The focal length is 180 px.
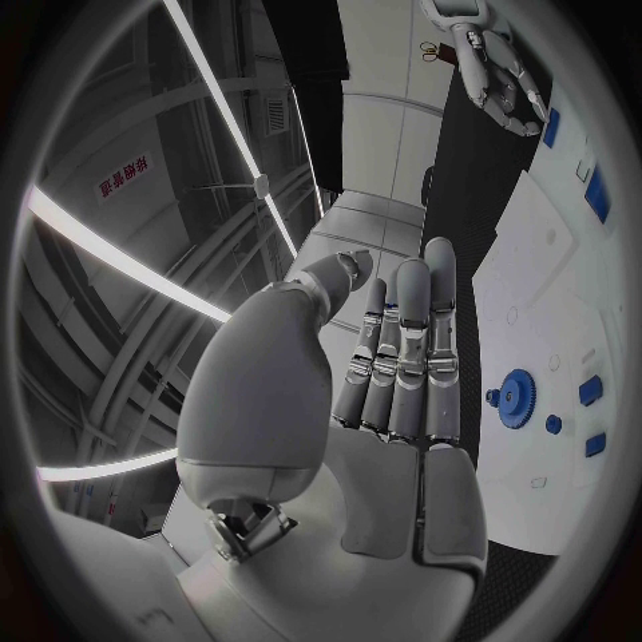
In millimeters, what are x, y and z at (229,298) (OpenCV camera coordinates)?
(-1496, -276, 2618)

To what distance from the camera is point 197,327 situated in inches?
72.52

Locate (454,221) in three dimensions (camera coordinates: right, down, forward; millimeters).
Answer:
(439, -269, 487)

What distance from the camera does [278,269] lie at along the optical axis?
354.2 cm

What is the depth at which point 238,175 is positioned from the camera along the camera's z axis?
2472mm

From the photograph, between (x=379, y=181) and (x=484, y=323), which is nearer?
(x=484, y=323)

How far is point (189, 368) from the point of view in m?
2.044

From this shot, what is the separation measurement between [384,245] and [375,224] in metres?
0.399

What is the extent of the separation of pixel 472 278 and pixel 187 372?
285.3 centimetres

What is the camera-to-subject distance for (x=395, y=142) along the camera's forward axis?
1.461 metres

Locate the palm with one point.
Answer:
[388,456]

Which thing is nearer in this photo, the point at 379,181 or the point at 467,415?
the point at 467,415

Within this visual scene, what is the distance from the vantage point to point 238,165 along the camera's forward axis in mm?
2402

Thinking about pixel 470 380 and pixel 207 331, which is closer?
pixel 470 380

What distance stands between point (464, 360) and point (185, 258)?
9.033 feet

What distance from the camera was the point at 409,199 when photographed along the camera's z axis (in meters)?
1.947

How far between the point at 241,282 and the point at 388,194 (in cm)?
246.3

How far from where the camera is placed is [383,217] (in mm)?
2183
